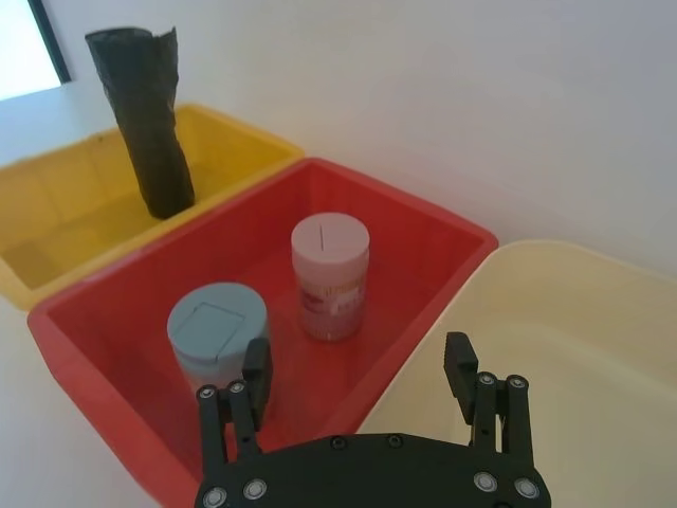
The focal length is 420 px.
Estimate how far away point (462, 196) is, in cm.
38.8
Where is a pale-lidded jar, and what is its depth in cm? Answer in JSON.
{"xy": [330, 270], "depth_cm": 25.3}
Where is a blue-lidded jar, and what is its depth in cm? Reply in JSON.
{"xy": [217, 323], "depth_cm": 21.0}
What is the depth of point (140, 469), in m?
0.171
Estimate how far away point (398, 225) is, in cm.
33.4
